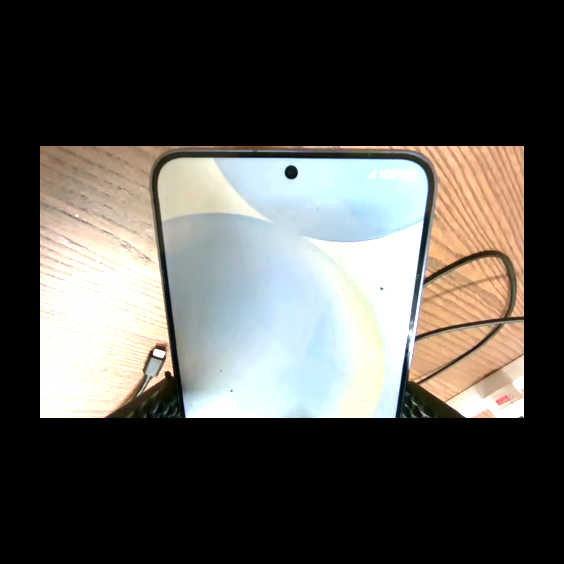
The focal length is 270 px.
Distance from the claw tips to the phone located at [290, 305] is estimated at 36 mm.
